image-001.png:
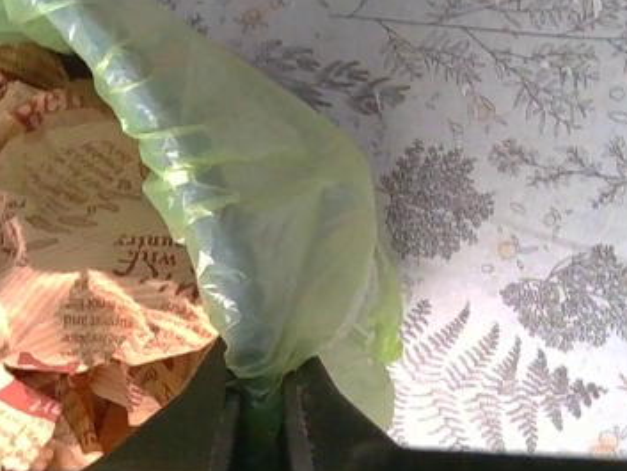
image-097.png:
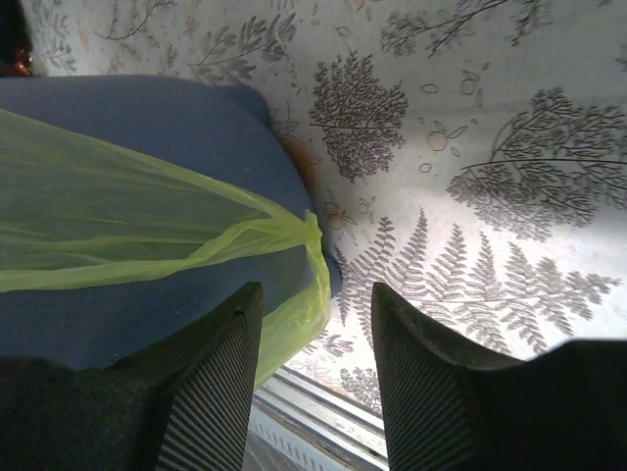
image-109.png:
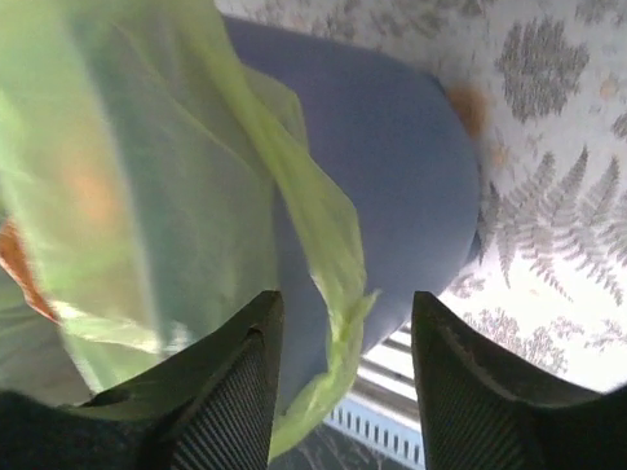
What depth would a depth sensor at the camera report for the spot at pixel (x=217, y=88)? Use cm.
16.5

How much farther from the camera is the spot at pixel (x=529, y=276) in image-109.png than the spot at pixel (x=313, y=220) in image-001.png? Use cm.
21.2

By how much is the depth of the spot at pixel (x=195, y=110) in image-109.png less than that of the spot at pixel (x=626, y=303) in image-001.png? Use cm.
20.2

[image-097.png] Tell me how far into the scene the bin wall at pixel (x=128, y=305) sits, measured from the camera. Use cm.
13.3

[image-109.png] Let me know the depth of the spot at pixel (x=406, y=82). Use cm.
29.4

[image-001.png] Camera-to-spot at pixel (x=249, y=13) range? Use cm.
37.8

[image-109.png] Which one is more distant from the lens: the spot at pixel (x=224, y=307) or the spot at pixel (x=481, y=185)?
spot at pixel (x=481, y=185)

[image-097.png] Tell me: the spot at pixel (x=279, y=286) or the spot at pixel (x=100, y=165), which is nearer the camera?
spot at pixel (x=100, y=165)

